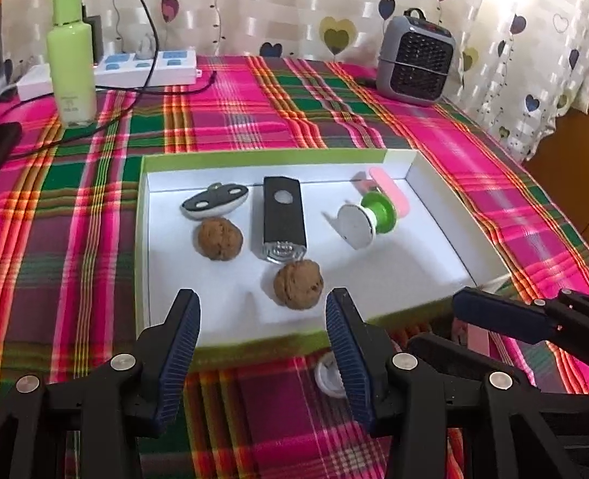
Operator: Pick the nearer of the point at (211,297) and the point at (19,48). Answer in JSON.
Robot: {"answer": "point at (211,297)"}
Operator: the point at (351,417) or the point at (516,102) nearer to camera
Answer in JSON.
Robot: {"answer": "point at (351,417)"}
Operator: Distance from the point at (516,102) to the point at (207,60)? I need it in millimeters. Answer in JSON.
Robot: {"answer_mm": 851}
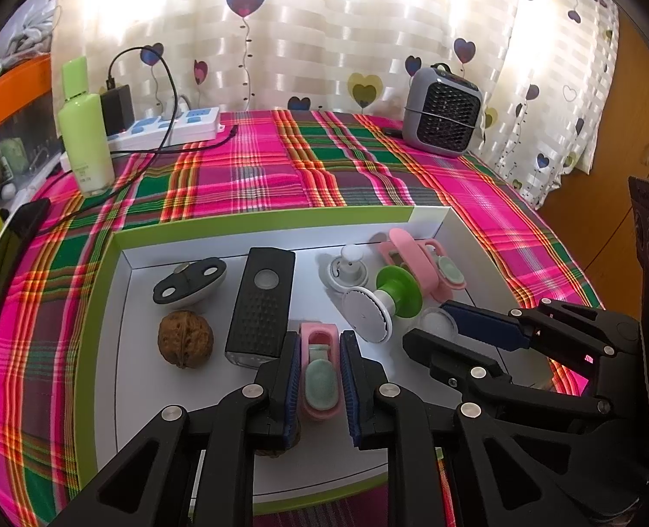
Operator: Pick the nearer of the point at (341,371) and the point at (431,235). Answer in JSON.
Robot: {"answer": "point at (341,371)"}
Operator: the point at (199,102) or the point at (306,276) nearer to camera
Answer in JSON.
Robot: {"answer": "point at (306,276)"}
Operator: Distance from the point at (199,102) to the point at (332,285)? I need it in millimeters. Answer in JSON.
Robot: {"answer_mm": 424}
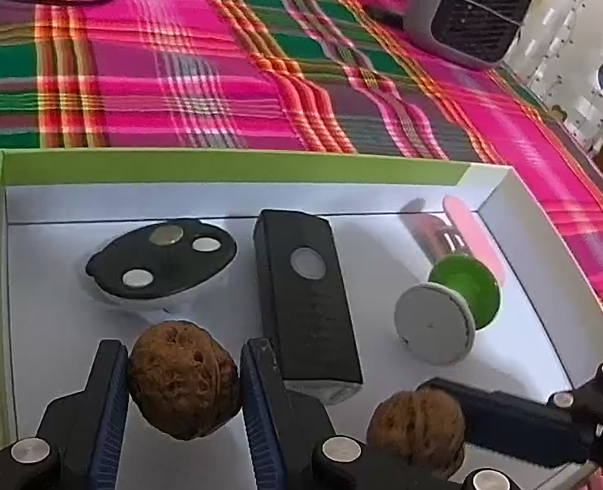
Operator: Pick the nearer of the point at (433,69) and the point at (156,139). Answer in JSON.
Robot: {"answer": "point at (156,139)"}
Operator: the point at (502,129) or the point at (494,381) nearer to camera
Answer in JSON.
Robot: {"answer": "point at (494,381)"}
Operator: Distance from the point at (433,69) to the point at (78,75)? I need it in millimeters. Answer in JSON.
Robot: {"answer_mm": 296}
